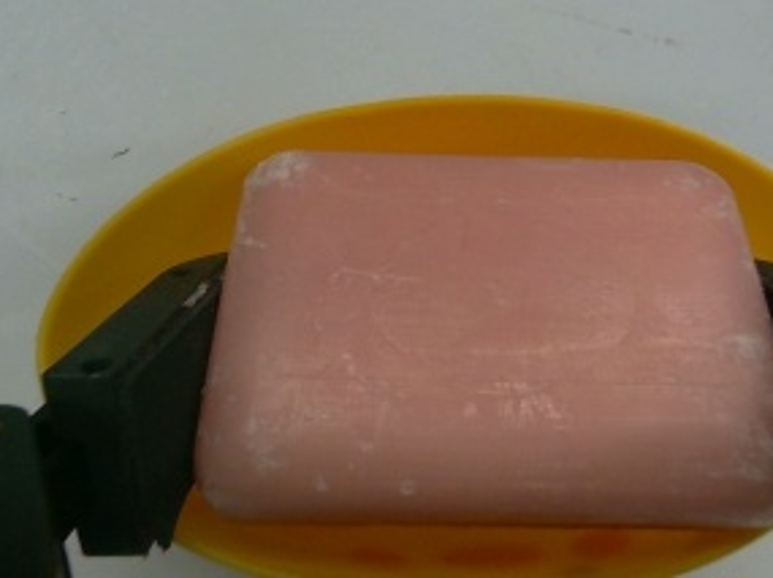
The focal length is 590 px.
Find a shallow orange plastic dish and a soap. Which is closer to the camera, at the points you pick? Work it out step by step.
Shallow orange plastic dish: at (169, 229), depth ≈ 9.3 cm
Soap: at (497, 362), depth ≈ 7.2 cm
Comparison: 7.2 < 9.3
Closer to the camera: soap
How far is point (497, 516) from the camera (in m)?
0.067
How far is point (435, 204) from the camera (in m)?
0.081
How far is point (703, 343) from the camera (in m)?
0.074
